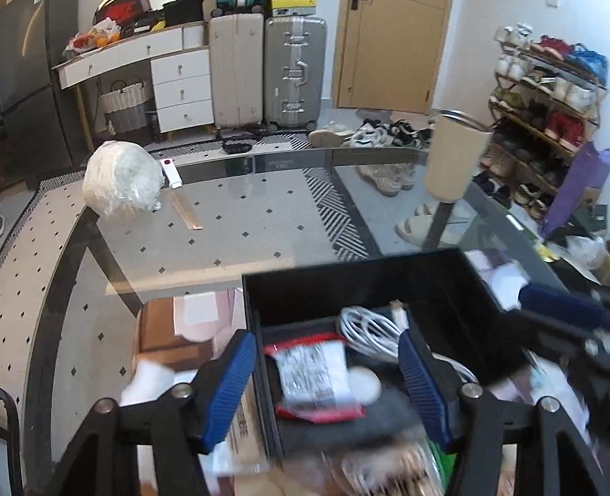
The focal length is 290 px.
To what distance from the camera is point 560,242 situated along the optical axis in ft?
1.717

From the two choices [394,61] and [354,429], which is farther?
[394,61]

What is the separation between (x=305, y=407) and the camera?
167mm

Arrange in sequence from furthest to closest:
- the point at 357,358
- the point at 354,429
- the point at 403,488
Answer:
the point at 357,358 → the point at 354,429 → the point at 403,488

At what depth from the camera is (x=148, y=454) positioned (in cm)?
12.4

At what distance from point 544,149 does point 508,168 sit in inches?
11.14

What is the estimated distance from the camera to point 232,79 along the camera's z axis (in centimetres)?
135.4

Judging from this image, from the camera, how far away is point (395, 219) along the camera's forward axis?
356 millimetres

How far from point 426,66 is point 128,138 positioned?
2.320 m

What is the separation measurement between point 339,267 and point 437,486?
0.163 metres

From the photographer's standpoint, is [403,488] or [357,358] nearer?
[403,488]

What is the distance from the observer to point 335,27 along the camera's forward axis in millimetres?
1588

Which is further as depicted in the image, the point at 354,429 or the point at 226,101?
the point at 226,101

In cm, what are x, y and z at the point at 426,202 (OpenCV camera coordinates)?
(17.7, -6.8, 38.8)

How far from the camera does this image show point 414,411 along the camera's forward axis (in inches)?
6.96

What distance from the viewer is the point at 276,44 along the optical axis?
4.095ft

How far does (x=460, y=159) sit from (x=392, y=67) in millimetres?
2098

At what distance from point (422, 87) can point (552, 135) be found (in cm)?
140.7

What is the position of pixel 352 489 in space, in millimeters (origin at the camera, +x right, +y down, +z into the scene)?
(25, 147, 126)

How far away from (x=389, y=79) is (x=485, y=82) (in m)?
0.777

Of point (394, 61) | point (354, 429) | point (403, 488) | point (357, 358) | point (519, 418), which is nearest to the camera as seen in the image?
point (519, 418)

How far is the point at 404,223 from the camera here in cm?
35.1

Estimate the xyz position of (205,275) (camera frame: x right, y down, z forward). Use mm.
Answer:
(-101, 27, 276)
